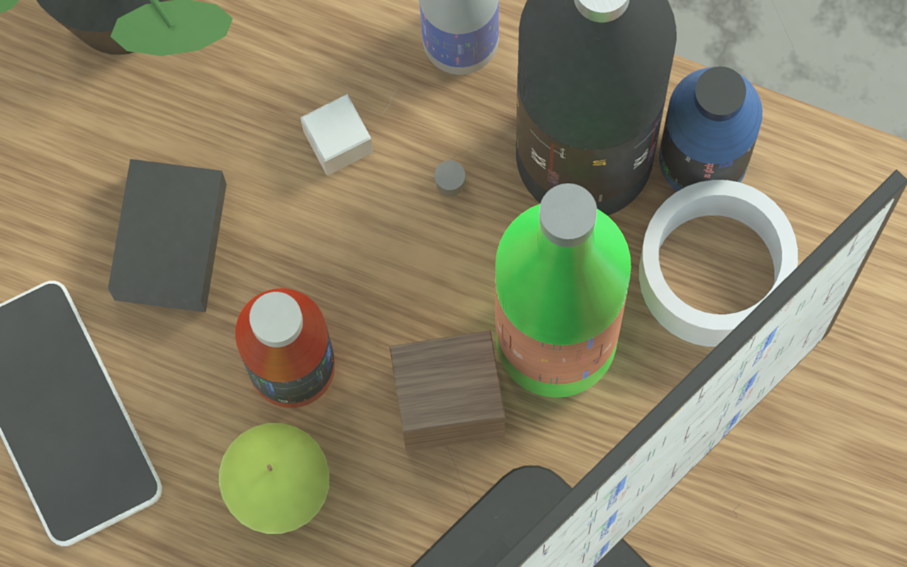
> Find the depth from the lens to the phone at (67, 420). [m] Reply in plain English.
The phone at (67, 420) sits 1.72 m from the camera.
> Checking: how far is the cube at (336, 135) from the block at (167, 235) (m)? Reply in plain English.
The block at (167, 235) lies at a distance from the cube at (336, 135) of about 0.12 m.
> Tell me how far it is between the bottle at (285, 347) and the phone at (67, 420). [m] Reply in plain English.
The straight-line distance between the bottle at (285, 347) and the phone at (67, 420) is 0.18 m.
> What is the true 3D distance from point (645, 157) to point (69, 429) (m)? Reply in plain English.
Between point (645, 157) and point (69, 429), the distance is 0.39 m.
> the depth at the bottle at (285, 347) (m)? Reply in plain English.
The depth of the bottle at (285, 347) is 1.62 m.
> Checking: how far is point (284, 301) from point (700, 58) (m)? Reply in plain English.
Going straight from point (284, 301) to point (700, 58) covers 1.16 m.
